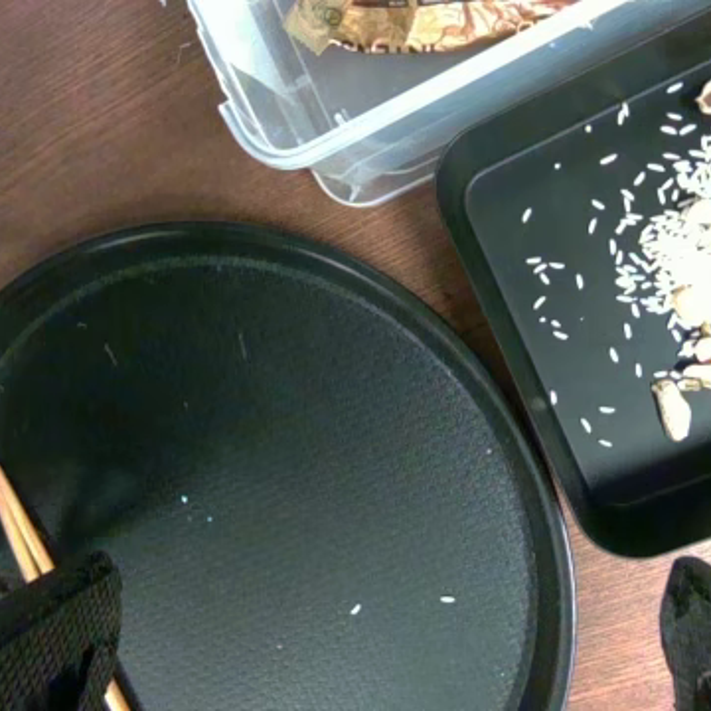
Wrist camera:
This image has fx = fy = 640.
(1) What is the depth gap between the gripper fingertips and the flat black tray located at 591,395, along the approach direction only in mm?
Solution: 184
(2) How far ahead, along the approach direction, is the round tray located at 255,455 from the gripper fingers in mm?
Solution: 200
(3) distance left right from fingers to the flat black tray located at 591,395 in mm? Count left as positive.
Solution: -91
(4) Quick one: lateral offset from the jaws to the round tray located at 255,455 in mm? Count left as positive.
Solution: +67
